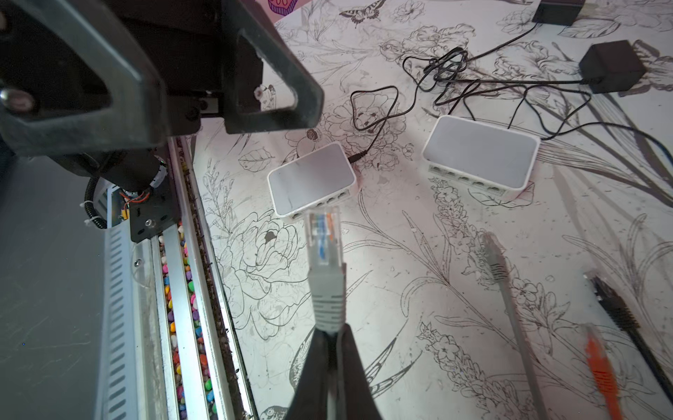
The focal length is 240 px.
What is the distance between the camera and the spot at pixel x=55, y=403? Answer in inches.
10

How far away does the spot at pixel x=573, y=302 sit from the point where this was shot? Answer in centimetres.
20

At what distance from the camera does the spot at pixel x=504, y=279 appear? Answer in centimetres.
22

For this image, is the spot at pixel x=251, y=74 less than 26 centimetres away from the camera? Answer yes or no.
Yes

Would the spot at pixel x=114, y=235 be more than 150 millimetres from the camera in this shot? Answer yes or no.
Yes

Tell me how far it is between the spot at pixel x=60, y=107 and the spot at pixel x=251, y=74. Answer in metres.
0.08

